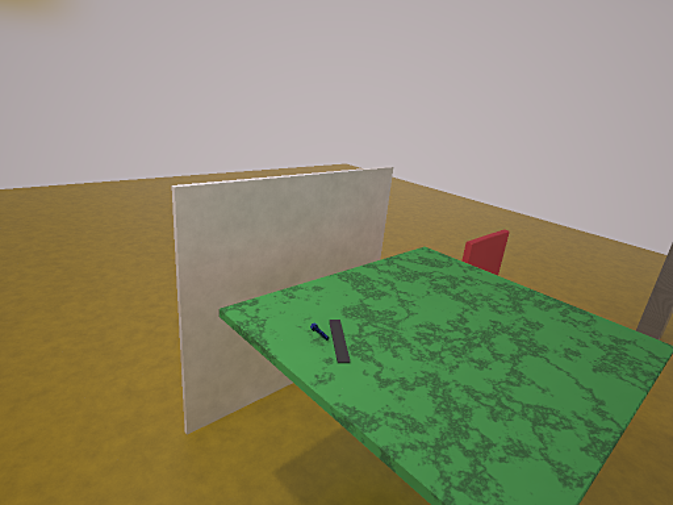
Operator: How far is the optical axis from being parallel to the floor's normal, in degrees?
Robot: 68°
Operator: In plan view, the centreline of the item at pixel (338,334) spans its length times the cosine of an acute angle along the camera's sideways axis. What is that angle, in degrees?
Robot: 83°
